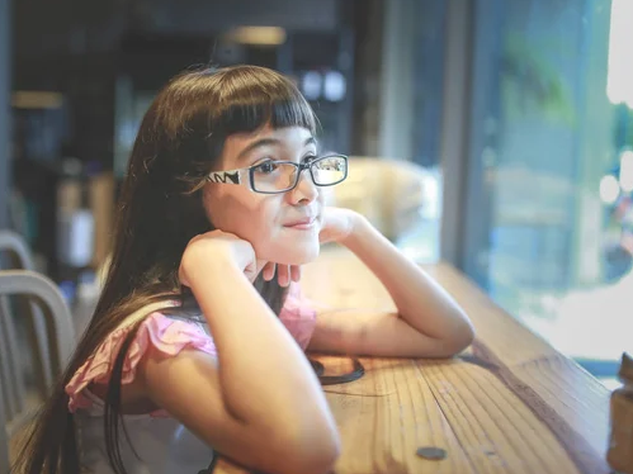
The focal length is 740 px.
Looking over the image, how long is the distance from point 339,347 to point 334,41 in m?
4.17

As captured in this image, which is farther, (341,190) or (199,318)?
(341,190)

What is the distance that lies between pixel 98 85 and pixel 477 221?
12.1ft

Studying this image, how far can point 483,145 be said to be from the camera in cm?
236

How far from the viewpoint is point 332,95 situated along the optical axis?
192 inches

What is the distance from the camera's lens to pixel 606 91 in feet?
6.16

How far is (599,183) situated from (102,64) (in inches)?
163

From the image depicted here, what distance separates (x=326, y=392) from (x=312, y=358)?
0.60 feet

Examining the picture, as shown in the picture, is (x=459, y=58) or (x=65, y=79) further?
(x=65, y=79)

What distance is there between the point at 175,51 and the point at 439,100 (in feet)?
9.30

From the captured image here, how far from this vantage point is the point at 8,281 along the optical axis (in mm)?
1156

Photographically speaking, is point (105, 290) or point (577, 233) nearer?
point (105, 290)

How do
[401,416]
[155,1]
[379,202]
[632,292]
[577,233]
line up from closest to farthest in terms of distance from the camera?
[401,416] → [632,292] → [577,233] → [379,202] → [155,1]

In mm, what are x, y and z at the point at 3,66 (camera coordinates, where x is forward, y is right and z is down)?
(2686, -1132, -617)

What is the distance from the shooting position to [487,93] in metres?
2.34

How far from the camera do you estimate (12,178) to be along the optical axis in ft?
16.5

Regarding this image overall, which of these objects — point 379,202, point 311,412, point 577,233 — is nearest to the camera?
point 311,412

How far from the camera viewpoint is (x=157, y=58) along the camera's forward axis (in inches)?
199

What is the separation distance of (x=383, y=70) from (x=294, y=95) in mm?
3515

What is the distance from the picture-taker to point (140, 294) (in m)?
0.88

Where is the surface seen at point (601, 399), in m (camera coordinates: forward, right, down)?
(0.86, 0.33, 0.19)

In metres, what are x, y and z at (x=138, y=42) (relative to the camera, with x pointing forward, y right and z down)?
(5.02, -1.20, -1.32)

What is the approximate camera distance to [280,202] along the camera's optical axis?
2.80 ft
